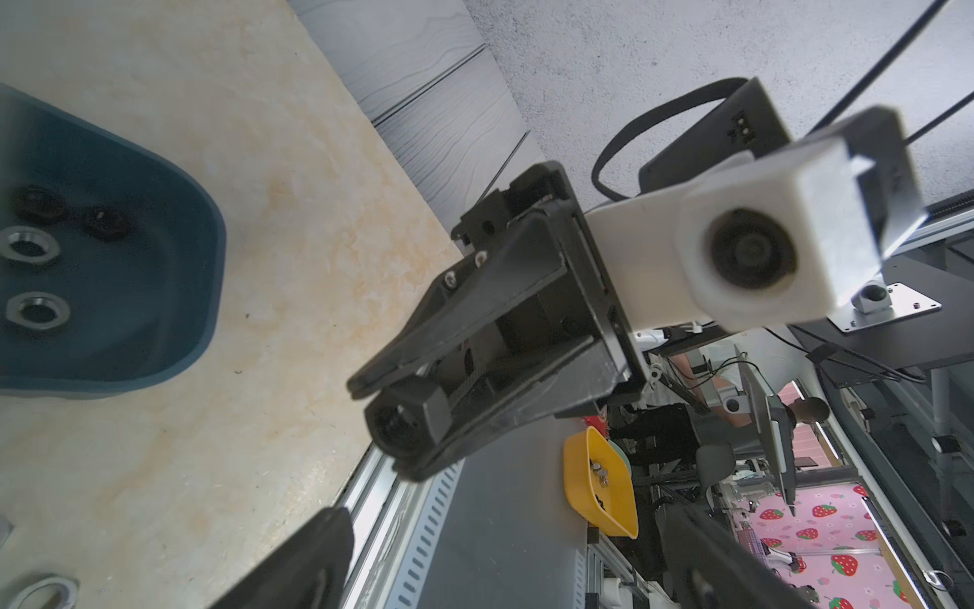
- What's the image-vertical offset of the teal storage box near column 174, row 221 from the gripper's line in the wrist camera? Roughly is fine. Spell it out.
- Up thirty-five millimetres.
- According to the camera on the gripper, do we move up or down to point at the held nut near column 406, row 422?
- Up.
- Do I correct left or right to get aligned with the teal storage box near column 174, row 221?
- Left.
- Could you estimate how far the held nut near column 406, row 422 is from the camera? Roughly is fine. Spell it out.
- Ninety-one millimetres.
- what's the forward distance to the teal storage box near column 174, row 221 from the fingertips along the approach axis
Roughly is fine. Spell it out.
- Two hundred seven millimetres.
- What lateral offset separates the held nut near column 406, row 422 from the gripper's fingertips? Roughly is fine. Spell it out.
- Left twenty-five millimetres.
